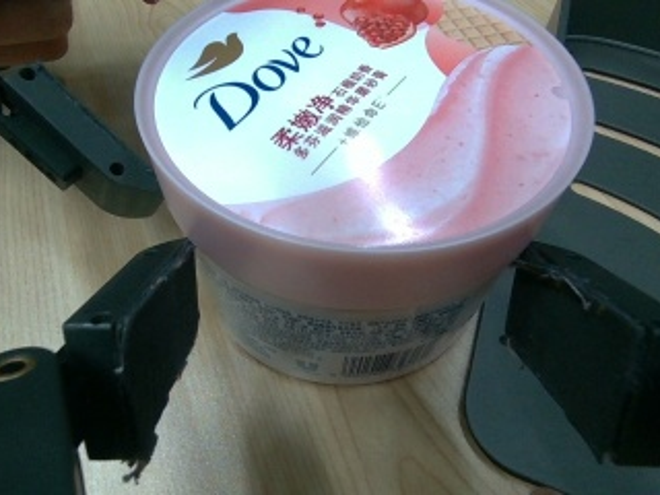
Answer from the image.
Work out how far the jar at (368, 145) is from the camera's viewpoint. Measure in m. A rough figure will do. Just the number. 0.08
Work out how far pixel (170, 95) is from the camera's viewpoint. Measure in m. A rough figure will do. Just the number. 0.08
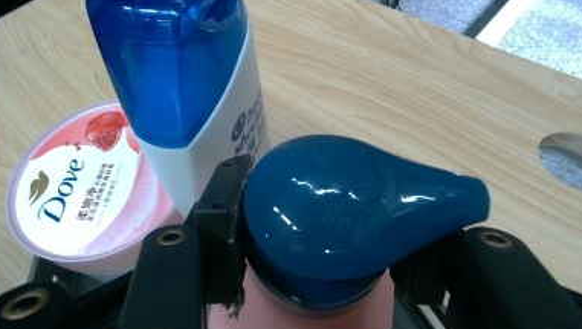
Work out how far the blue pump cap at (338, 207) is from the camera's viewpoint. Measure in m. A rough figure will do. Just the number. 0.07
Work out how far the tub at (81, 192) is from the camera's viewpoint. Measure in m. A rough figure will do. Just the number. 0.16
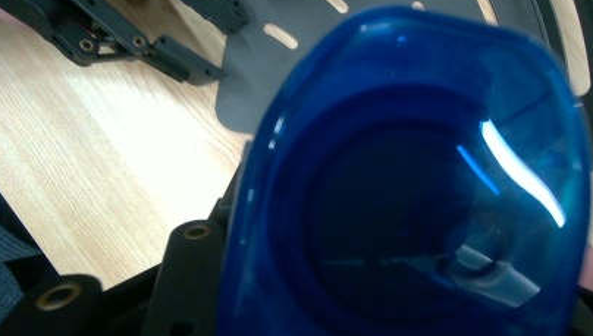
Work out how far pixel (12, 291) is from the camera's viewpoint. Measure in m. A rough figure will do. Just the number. 0.21
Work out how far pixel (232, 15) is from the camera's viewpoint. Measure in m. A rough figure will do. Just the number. 0.19
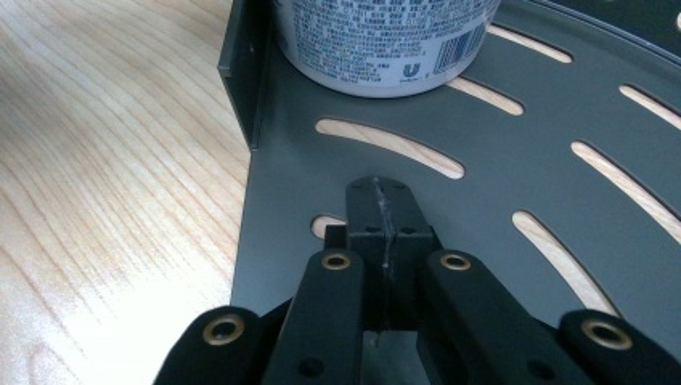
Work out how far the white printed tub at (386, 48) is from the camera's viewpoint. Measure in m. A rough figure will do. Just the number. 0.11
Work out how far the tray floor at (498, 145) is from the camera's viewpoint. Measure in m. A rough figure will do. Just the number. 0.13
